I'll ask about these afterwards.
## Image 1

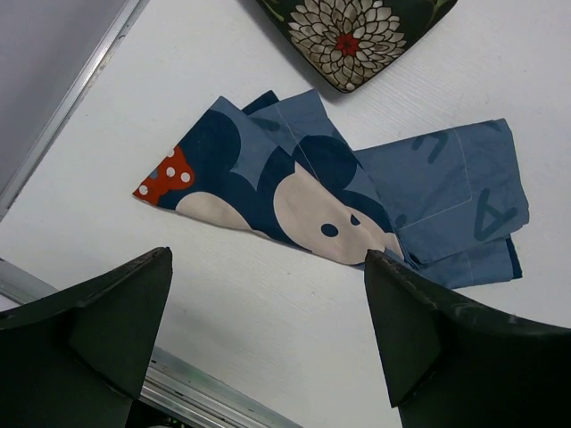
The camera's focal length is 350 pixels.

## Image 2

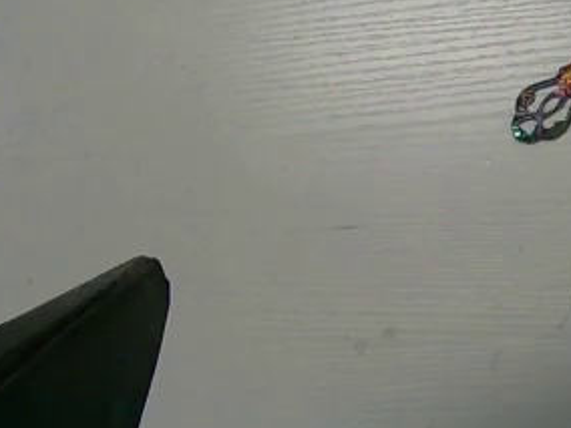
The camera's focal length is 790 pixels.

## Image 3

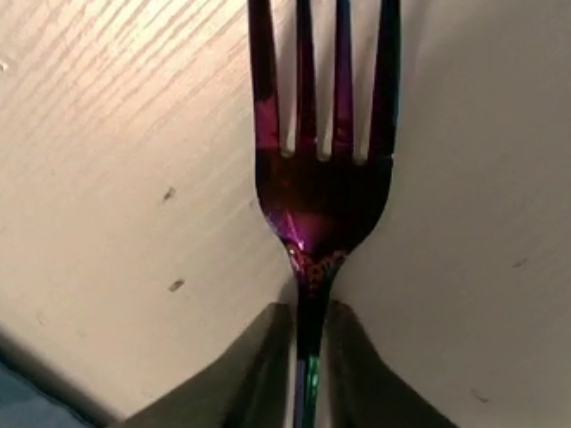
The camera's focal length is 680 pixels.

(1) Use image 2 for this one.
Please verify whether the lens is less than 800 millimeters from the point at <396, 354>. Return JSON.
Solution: {"answer": true}
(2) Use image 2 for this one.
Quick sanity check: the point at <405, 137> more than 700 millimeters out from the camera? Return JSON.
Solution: {"answer": false}
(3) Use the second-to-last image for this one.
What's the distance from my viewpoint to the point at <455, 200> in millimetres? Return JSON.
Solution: {"answer_mm": 348}
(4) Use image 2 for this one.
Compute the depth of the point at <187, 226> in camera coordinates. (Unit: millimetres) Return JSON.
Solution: {"answer_mm": 394}
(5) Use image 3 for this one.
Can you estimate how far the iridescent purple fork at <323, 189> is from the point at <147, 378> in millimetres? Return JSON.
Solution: {"answer_mm": 69}
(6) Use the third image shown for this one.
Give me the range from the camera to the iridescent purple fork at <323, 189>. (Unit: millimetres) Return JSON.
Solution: {"answer_mm": 128}
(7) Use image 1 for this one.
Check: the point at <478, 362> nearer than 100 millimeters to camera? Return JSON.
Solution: {"answer": true}
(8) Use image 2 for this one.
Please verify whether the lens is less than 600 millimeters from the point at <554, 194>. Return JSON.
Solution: {"answer": true}
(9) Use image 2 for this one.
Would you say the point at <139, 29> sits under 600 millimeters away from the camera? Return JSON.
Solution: {"answer": true}
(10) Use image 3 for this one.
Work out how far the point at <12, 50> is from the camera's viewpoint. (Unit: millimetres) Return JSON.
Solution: {"answer_mm": 133}
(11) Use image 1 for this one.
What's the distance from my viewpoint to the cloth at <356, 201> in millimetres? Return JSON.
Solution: {"answer_mm": 367}
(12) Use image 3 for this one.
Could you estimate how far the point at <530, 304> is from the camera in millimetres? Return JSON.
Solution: {"answer_mm": 139}
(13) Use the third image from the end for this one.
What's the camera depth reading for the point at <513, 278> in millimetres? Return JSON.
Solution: {"answer_mm": 410}
